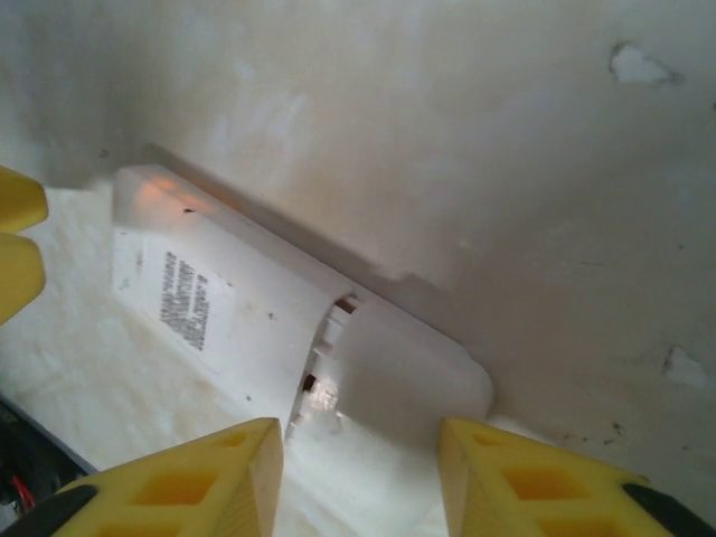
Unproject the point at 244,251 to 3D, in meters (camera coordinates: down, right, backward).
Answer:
(-0.006, -0.029, -0.114)

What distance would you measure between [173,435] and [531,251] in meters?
0.17

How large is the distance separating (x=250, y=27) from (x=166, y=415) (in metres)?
0.16

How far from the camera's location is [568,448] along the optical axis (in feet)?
0.31

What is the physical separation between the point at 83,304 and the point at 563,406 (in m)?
0.21

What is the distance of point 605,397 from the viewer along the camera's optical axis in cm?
8.8

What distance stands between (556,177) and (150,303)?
124mm

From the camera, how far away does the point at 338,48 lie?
0.10 m

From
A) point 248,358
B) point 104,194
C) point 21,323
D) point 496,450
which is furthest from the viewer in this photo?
point 21,323

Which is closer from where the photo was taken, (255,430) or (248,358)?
(255,430)

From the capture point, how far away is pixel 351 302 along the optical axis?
0.349 feet

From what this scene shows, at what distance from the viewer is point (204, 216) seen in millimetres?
123

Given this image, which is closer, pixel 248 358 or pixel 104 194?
pixel 248 358

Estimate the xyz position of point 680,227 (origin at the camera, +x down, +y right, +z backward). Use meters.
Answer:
(-0.008, 0.056, -0.075)

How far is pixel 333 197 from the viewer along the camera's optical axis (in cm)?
11.5

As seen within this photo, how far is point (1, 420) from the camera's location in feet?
1.00

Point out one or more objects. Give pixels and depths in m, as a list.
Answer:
- cover (408, 380): 0.096 m

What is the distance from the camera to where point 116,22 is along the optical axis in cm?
15.1
